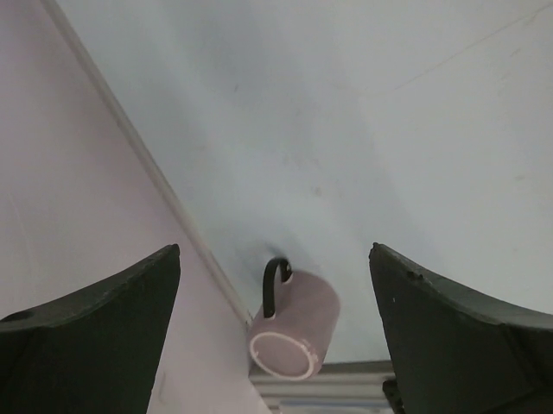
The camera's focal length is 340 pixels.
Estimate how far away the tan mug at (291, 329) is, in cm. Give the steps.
Physical size ~ 11.7 cm
Endpoints: (279, 377), (307, 272)
Size in the image = sqrt((307 - 279)**2 + (377 - 272)**2) = 109 px
Distance from the camera = focal length * physical size / size in the image = 340 * 11.7 / 109 = 36.5 cm
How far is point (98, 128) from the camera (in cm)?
41.9
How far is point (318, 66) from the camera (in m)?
0.28
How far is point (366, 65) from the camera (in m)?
0.27
